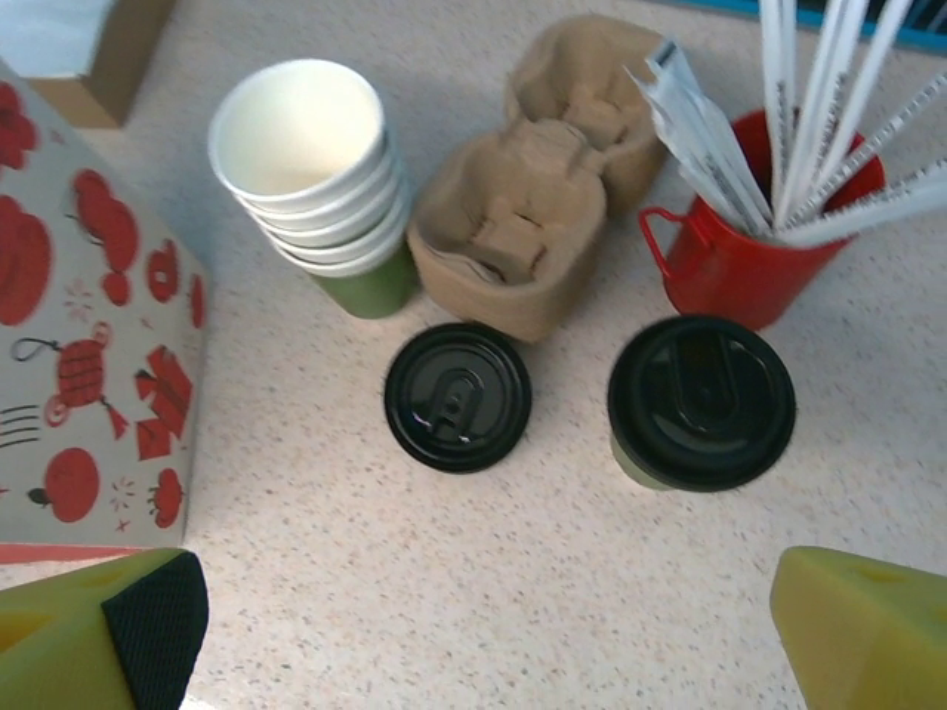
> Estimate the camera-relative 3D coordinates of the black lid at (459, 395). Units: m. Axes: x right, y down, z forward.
(-0.010, 0.022, 0.361)
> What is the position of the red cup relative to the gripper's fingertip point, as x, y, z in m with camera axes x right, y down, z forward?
(0.145, -0.085, 0.245)
